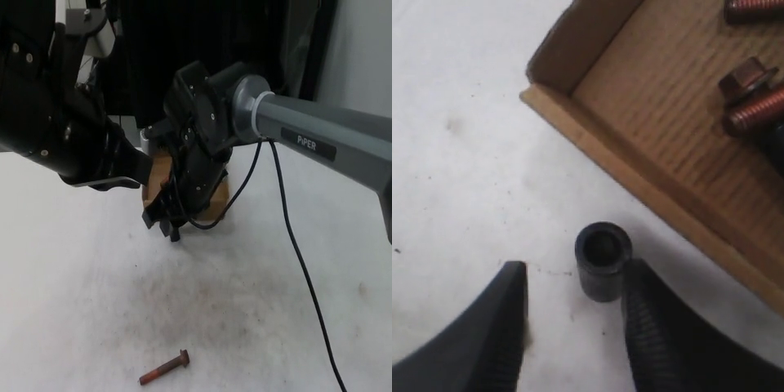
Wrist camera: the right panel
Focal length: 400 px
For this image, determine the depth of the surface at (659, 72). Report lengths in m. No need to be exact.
Around 0.15 meters.
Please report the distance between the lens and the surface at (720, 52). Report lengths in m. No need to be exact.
The depth is 0.15 meters.
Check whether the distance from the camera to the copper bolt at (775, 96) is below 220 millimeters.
Yep
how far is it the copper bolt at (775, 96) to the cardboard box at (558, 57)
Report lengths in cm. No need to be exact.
Approximately 7 centimeters.
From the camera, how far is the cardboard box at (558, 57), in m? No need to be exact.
The cardboard box at (558, 57) sits about 0.13 meters away.
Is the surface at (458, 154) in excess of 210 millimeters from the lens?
Nope
